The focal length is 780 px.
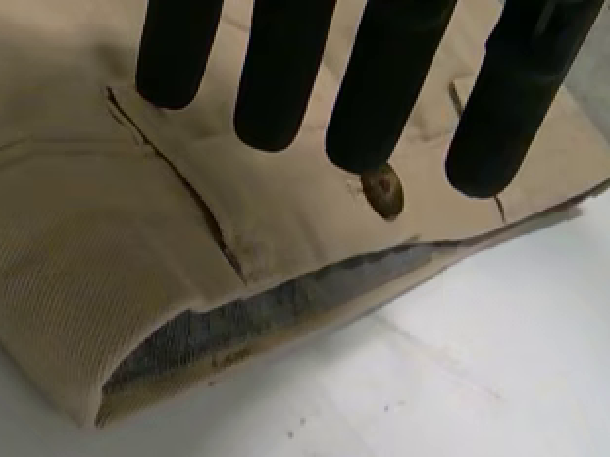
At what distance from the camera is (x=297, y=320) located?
0.616 ft

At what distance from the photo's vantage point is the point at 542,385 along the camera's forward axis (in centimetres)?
25.9

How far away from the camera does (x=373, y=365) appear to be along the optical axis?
0.202 metres

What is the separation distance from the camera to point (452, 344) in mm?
237

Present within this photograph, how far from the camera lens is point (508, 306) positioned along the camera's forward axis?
11.13 inches

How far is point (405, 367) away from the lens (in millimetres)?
211

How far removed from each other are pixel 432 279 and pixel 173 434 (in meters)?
0.133

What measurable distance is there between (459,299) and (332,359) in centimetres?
8.3

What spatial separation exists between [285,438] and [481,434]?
7.5 centimetres

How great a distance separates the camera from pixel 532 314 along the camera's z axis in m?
0.294

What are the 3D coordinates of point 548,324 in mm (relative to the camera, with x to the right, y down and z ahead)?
(88, 36, 296)

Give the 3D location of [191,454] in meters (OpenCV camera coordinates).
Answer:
(-0.021, 0.042, 0.140)

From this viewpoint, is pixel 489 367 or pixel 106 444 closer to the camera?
pixel 106 444

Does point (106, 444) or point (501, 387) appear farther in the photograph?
point (501, 387)

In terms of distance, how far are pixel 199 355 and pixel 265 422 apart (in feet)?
0.065

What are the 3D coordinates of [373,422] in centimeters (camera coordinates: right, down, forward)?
(1.6, 4.6, 18.6)

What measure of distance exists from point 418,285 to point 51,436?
147mm

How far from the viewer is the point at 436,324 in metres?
0.239

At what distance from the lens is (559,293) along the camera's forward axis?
0.327 m
